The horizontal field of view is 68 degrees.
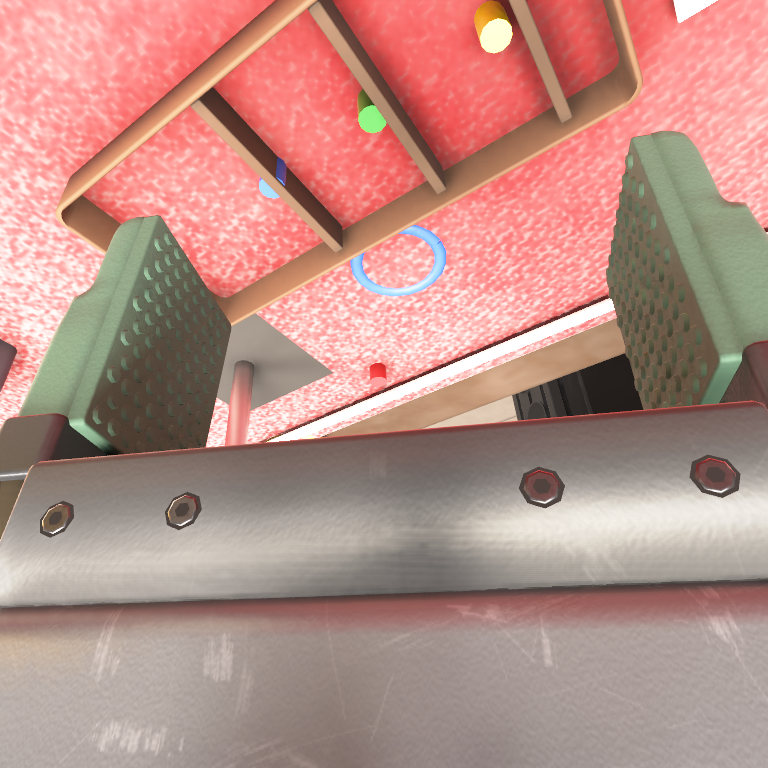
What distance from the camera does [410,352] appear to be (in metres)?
0.452

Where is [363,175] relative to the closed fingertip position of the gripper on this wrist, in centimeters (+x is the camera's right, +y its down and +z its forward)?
(-1.4, -8.7, 19.0)

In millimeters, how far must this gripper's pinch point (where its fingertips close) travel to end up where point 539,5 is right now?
197

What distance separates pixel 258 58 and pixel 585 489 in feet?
0.892

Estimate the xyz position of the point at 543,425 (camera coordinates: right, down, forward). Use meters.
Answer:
(0.019, 0.005, 0.067)

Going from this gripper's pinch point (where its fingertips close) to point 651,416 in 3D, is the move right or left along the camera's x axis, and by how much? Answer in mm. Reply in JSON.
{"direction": "right", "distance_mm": 28}

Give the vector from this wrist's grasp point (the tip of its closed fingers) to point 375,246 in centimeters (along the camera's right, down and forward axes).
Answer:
(-0.8, -5.7, 23.2)

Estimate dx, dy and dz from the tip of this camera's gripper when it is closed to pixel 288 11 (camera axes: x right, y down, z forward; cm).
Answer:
(-4.1, -11.9, 9.9)

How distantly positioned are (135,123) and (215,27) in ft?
0.210

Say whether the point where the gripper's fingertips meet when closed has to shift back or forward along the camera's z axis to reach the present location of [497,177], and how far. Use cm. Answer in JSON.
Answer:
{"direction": "forward", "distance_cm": 16.4}

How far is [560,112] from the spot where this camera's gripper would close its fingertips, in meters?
0.194

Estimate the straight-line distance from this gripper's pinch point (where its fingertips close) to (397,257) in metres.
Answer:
0.246

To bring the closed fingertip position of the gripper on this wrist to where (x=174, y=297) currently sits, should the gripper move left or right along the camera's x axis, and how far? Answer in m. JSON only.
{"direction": "left", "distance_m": 0.048}

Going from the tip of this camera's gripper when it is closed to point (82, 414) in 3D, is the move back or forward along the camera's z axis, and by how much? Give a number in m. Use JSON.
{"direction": "back", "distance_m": 0.036}

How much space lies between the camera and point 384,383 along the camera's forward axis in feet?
1.511

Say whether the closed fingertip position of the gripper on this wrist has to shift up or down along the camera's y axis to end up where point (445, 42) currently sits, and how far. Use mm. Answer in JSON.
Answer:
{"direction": "up", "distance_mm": 128}

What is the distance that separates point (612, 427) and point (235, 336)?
1.269 feet

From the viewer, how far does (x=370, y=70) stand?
258 mm

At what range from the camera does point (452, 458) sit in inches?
2.62

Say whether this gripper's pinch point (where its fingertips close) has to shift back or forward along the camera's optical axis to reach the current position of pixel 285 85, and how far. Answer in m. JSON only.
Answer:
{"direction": "forward", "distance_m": 0.146}
